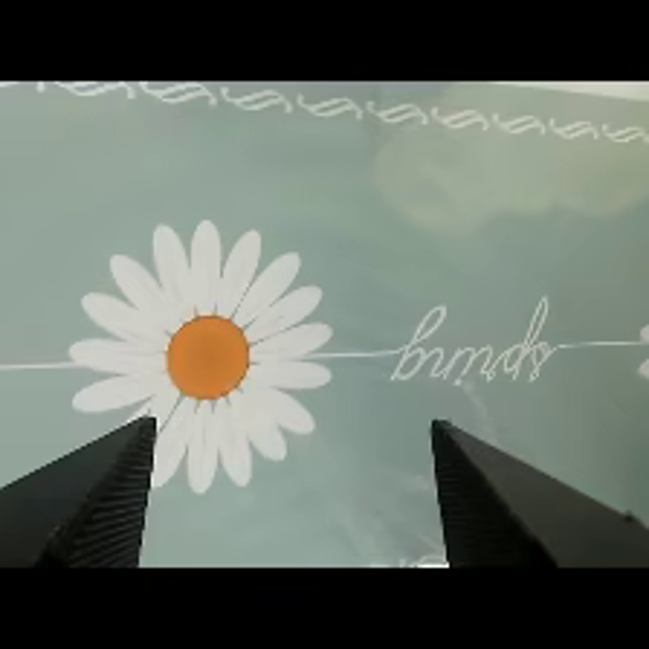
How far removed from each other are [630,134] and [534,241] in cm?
8.4

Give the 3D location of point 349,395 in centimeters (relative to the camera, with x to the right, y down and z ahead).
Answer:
(2.3, 2.9, 33.9)

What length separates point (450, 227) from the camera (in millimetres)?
349

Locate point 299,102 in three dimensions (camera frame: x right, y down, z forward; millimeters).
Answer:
(-1, -105, 313)

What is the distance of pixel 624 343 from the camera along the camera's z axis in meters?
0.398

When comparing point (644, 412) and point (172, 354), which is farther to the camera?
point (644, 412)

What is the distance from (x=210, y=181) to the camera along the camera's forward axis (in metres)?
0.303

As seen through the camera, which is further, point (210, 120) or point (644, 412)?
point (644, 412)

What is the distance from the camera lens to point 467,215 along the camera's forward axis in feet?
1.152

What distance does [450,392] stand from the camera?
0.360 metres

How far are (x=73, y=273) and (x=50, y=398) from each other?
0.173ft

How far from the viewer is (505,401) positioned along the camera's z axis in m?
0.373

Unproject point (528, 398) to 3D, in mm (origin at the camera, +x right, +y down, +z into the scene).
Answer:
(123, 34, 378)

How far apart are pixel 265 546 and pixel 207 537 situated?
29 millimetres

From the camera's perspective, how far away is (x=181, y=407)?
1.016 ft

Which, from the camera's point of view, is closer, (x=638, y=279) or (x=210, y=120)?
(x=210, y=120)

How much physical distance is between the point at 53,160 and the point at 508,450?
269 mm

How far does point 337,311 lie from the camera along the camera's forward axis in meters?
0.332

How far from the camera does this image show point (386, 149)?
331mm

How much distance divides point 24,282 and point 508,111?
0.246 m
